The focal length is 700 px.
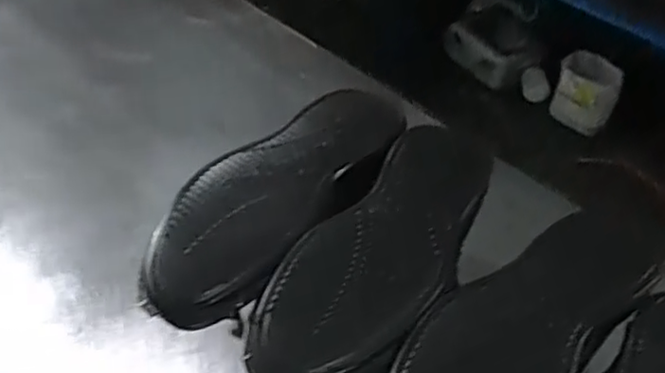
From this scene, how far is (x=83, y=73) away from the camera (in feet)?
3.196

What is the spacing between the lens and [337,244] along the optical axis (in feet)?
1.700

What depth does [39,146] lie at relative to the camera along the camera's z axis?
0.856 m

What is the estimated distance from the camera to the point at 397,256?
513mm

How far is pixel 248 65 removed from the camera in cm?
110.8

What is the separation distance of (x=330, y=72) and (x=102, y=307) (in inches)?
21.18

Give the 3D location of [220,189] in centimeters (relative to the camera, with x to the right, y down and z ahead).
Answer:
(-9.0, 0.3, 55.7)

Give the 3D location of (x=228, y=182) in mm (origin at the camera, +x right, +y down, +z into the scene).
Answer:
(-84, -3, 563)

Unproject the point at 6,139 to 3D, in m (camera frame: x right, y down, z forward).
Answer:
(-0.405, -0.058, 0.863)

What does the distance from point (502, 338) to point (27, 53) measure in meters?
0.799

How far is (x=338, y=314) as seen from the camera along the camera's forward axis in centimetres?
47.4

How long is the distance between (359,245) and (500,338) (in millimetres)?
121

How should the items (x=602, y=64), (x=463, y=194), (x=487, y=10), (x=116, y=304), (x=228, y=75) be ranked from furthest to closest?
(x=487, y=10) → (x=602, y=64) → (x=228, y=75) → (x=116, y=304) → (x=463, y=194)

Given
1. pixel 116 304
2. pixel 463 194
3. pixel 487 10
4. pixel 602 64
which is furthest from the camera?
pixel 487 10

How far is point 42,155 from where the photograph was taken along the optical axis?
0.852 metres

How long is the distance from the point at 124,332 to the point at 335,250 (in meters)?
0.255

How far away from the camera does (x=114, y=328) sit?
0.650 meters

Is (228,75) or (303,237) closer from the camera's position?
(303,237)

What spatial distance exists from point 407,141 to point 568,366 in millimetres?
238

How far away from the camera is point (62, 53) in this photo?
97.5cm

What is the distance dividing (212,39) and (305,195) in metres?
0.636

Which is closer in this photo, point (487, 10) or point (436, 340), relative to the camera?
point (436, 340)

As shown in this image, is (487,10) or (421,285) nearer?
(421,285)
